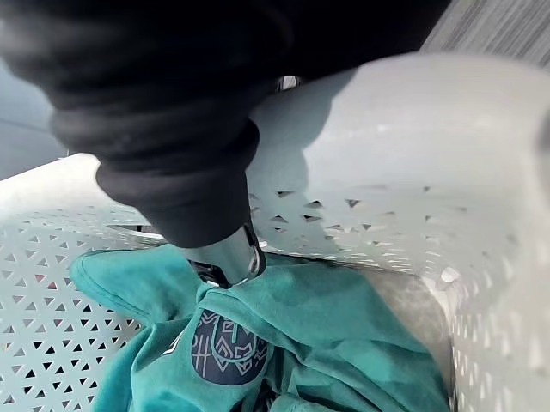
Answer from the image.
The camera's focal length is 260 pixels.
Please report the distance between the lens and the point at <405, 250>. [mm] No need to be exact. Digits only.
93
checking depth order, the point at <372, 69> or the point at <12, 309> nearer the camera?
point at <372, 69>
The point at <460, 234> is how far from the point at <372, 69>, in mm? No need to be exact. Digits only.
48
